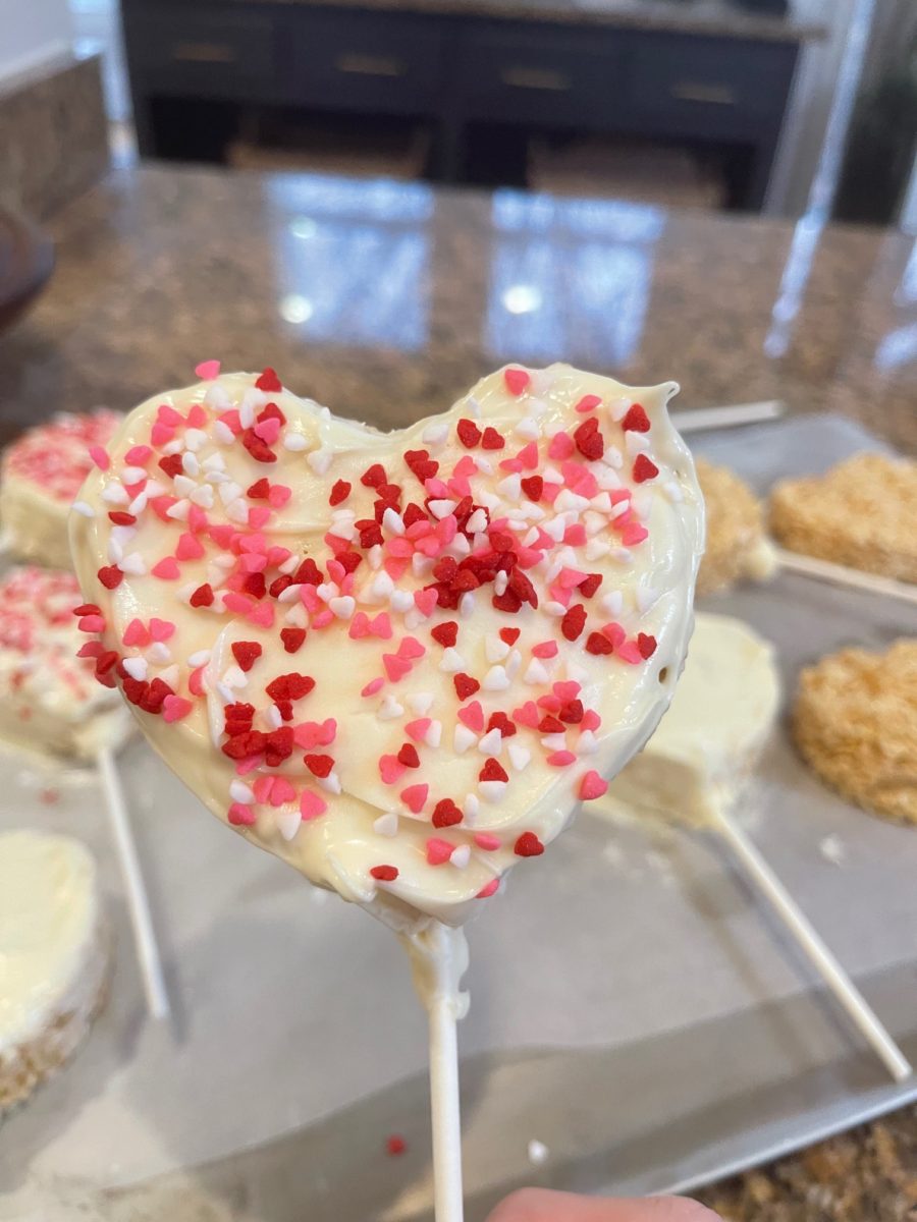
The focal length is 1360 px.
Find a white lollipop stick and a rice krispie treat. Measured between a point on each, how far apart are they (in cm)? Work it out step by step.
White lollipop stick: at (135, 887), depth ≈ 34.2 cm
Rice krispie treat: at (732, 532), depth ≈ 41.9 cm
Gap in the image plane ≈ 19.0 cm
Depth gap = 41.9 - 34.2 = 7.7 cm
Straight-line distance = √(gap in the image plane² + depth gap²) = √(19.0² + 7.7²) = 20.5 cm
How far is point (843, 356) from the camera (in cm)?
54.1
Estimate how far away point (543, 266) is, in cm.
60.1
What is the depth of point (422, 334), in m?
0.538
